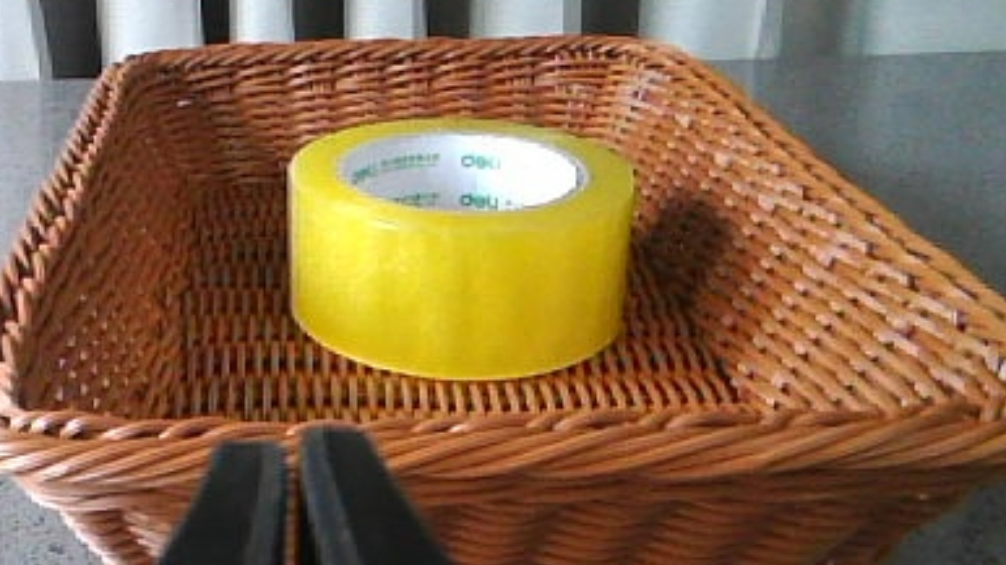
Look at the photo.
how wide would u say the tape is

0.107 metres

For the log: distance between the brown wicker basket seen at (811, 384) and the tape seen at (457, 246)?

0.103 metres

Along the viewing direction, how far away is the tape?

0.372 metres

